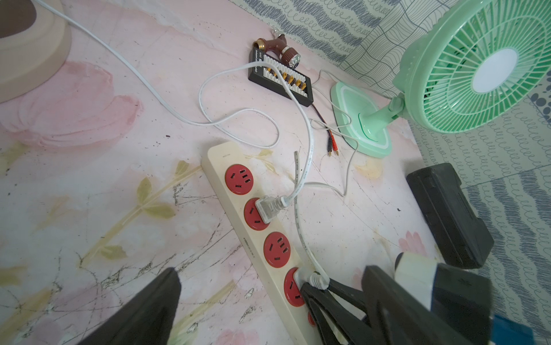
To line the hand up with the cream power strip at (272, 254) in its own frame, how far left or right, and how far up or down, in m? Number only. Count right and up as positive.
+0.001, -0.095

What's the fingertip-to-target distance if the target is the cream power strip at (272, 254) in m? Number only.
0.134

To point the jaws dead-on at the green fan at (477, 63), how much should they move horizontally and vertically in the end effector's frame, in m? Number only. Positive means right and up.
+0.312, +0.088

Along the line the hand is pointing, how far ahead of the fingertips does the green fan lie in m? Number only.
0.264

